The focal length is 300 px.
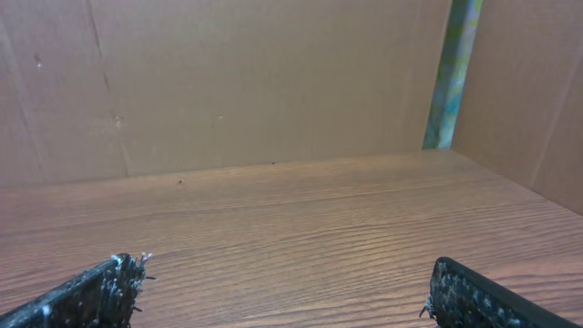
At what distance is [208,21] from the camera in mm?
524

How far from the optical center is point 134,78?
0.536 m

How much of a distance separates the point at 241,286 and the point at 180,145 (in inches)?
14.03

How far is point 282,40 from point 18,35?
0.437 m

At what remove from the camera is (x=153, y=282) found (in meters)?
0.342

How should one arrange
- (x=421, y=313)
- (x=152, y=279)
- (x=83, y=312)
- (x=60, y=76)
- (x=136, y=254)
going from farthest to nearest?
(x=60, y=76) → (x=136, y=254) → (x=152, y=279) → (x=421, y=313) → (x=83, y=312)

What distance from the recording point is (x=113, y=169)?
58.8 centimetres

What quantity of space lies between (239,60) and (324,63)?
170mm

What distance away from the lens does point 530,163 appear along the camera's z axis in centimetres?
53.1

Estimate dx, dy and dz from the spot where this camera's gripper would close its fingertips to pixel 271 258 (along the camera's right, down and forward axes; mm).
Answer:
(-22, 88, 284)

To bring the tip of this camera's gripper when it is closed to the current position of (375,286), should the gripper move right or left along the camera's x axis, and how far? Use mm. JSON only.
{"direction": "right", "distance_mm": 99}

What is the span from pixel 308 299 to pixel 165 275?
0.567 ft

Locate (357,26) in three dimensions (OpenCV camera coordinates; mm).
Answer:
(135, -267, 580)

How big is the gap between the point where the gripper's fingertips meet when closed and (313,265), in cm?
28.8

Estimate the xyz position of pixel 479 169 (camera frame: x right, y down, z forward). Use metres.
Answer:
(0.401, 0.015, 0.617)

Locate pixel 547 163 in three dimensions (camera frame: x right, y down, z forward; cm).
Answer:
(44.5, 0.2, 50.4)

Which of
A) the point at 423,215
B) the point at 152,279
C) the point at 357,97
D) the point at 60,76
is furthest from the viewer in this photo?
the point at 357,97

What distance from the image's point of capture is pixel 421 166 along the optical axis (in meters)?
0.634

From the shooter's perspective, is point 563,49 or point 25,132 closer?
point 563,49

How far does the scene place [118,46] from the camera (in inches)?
20.10

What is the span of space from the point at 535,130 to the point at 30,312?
0.678 meters

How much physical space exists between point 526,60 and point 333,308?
55.5 centimetres

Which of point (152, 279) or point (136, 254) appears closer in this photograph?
point (152, 279)

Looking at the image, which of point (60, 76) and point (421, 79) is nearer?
point (60, 76)

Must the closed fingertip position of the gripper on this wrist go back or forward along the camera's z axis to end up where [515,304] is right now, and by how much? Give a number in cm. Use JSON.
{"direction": "back", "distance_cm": 3.0}

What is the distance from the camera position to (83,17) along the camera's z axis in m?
0.485

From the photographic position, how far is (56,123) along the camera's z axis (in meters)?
0.537
